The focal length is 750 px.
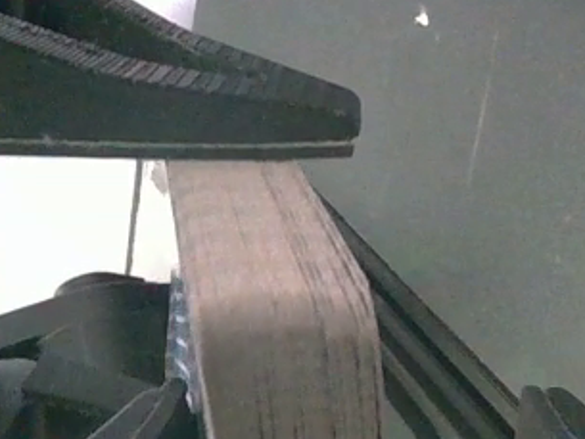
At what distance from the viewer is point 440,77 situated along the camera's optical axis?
299 millimetres

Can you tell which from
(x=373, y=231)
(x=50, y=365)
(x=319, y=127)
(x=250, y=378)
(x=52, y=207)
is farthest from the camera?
(x=52, y=207)

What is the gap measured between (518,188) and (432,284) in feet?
0.22

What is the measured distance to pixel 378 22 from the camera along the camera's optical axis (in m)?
0.33

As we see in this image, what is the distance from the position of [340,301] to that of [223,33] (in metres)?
0.44

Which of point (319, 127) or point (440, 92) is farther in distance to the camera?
point (440, 92)

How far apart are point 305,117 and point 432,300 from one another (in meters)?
0.23

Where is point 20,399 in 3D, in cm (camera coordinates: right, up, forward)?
(-5.4, -3.6, 15.5)

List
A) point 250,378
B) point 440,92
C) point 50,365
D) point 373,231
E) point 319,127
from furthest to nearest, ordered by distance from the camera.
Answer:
point 373,231 > point 440,92 > point 50,365 > point 319,127 > point 250,378

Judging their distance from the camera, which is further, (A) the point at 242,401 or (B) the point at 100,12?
(B) the point at 100,12

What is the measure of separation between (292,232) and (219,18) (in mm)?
432

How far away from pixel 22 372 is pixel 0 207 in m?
0.51

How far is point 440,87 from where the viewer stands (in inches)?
11.81

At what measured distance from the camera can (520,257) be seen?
0.885ft

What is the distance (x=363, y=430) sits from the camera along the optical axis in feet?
0.23

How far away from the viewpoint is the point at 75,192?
0.66 m

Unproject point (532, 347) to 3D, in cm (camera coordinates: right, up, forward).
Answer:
(8.7, -4.6, 27.0)

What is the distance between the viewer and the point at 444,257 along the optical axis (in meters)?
0.31

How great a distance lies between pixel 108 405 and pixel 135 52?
0.244 ft

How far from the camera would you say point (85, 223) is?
0.68 metres

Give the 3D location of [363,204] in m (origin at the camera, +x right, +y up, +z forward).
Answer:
(0.034, 0.008, 0.358)

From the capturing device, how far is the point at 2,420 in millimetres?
149

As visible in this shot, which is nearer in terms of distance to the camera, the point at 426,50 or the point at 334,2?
the point at 426,50
